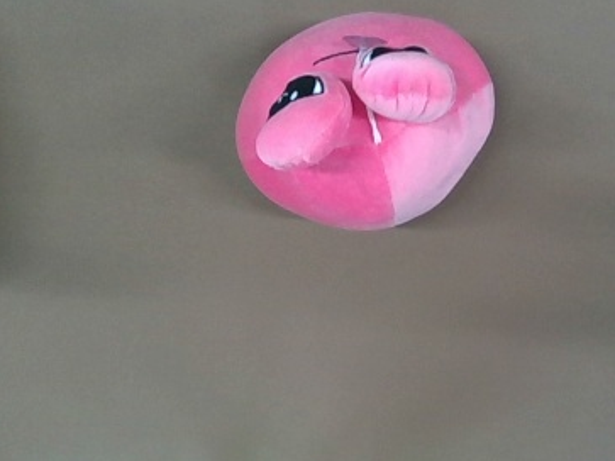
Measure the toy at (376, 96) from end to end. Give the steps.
Physical size ≈ 15.7 cm
Edges: (299, 214), (428, 19)
Size in pixels = √((428 - 299)² + (214 - 19)²) = 234 px
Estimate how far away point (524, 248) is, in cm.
58.6
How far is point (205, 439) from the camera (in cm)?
66.9
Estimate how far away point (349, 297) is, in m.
0.604
